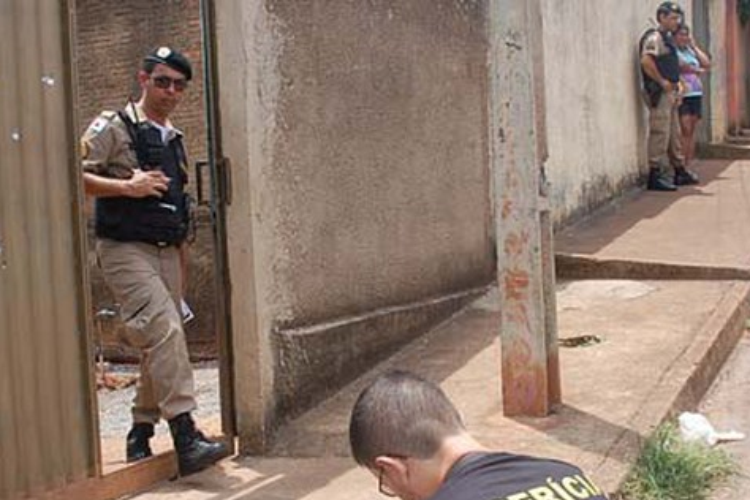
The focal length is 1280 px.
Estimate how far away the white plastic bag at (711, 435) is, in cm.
581.6
